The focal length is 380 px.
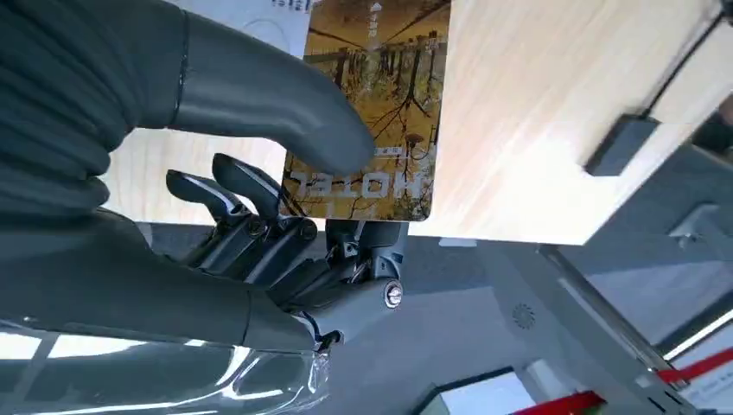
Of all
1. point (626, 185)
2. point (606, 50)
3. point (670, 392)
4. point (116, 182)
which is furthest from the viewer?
point (670, 392)

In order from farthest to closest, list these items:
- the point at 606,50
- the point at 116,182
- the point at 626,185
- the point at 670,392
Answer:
1. the point at 670,392
2. the point at 626,185
3. the point at 606,50
4. the point at 116,182

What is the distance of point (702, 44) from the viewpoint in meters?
0.342

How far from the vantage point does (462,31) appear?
24.3 centimetres

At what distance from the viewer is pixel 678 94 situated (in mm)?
378

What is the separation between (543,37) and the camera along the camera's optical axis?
27.4 cm

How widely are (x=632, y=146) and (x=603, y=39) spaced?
145mm

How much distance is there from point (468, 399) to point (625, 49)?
3.316m

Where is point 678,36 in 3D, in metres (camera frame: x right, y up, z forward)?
(0.279, 0.156, 0.332)

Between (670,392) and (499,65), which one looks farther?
(670,392)

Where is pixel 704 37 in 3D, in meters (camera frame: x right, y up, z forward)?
(0.305, 0.156, 0.335)

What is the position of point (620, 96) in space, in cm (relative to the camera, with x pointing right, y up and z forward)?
(24.3, 11.0, 35.6)

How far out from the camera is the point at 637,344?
5.055ft

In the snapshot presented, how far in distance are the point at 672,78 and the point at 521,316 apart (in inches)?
45.49

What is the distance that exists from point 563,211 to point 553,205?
27 mm

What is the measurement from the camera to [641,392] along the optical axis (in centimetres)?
104.8

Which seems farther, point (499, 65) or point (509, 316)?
point (509, 316)

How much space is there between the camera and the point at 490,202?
1.288ft

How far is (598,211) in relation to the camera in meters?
0.489

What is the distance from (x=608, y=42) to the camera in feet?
1.002

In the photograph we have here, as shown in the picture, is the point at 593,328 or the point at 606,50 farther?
the point at 593,328

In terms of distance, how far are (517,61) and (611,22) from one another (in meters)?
0.089

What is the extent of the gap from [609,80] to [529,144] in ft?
0.291
